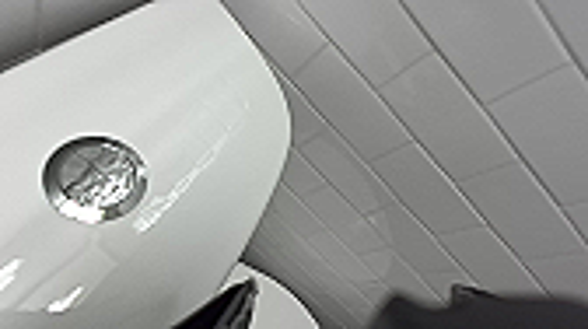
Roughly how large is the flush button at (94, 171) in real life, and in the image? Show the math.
Actual span ≈ 5.8 cm
Edges: (94, 138), (94, 222)
Span in the image = 222 − 138 = 84 px
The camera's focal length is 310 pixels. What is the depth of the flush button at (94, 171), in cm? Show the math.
Distance = focal length × actual span / span in the image = 310 × 5.8 / 84 = 21.4 cm
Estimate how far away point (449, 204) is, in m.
0.424
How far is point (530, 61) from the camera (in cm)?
28.8
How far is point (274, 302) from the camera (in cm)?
66.8
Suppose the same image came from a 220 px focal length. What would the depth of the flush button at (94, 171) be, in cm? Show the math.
Distance = focal length × actual span / span in the image = 220 × 5.8 / 84 = 15.2 cm
